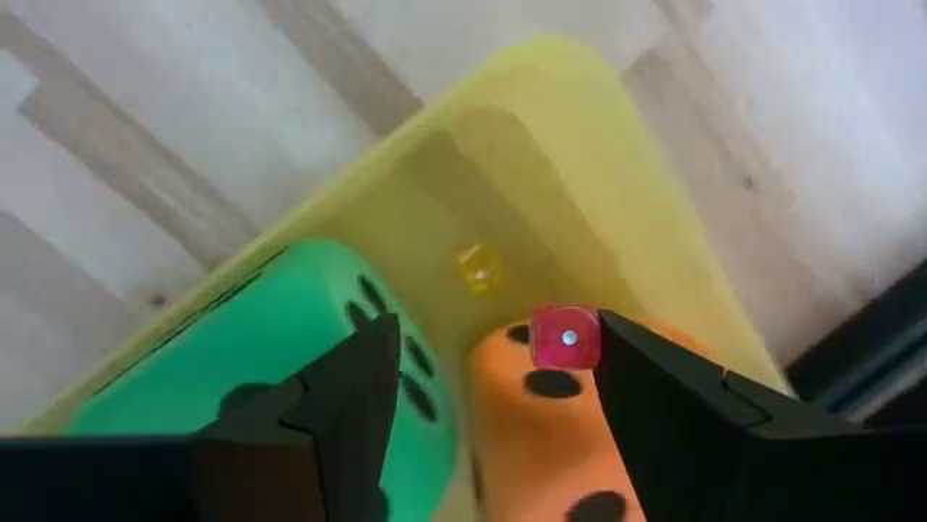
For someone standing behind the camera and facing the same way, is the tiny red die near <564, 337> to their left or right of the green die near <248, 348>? Right.
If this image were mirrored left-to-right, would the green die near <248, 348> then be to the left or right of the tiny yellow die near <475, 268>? Right.
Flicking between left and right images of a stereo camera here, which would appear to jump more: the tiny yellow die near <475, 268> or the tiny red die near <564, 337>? The tiny red die.
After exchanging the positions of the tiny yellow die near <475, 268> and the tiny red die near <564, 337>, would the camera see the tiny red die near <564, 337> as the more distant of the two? Yes.
